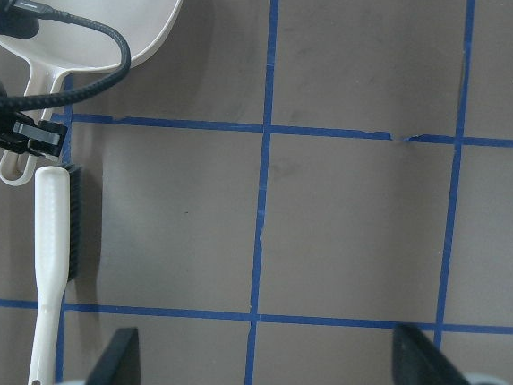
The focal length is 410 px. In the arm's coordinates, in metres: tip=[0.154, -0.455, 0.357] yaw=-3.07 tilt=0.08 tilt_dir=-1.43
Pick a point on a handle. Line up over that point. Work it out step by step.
Handle: at (53, 179)
Where the gripper would land: (245, 226)
Error right in the picture ≈ -0.213 m
Error up in the picture ≈ 0.062 m
Picture right, in the arm's axes = (cos(yaw), sin(yaw)) = (cos(-3.07), sin(-3.07)) = (-0.997, -0.072)
Picture up, in the arm's axes = (-sin(yaw), cos(yaw)) = (0.072, -0.997)
Move = error right × picture right + error up × picture up = -0.213 × (-0.997, -0.072) + 0.062 × (0.072, -0.997) = (0.217, -0.046) m
Goal = tip + move = (0.154, -0.455) + (0.217, -0.046) = (0.371, -0.501) m
Length of the move = √(0.217² + (-0.046)²) = 0.222 m
Lined up before the move (within 0.02 m)? 0.222 ≥ 0.02, so no
